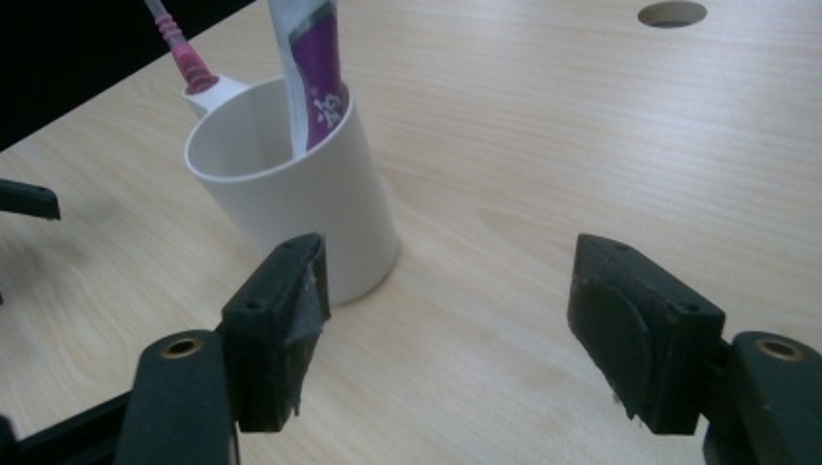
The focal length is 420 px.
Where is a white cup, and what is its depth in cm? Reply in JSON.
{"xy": [285, 198], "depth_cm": 16.8}
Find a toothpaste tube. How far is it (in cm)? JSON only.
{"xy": [303, 64], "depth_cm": 16.9}
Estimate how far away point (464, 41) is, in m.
0.39
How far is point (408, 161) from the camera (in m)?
0.29
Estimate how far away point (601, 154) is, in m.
0.26
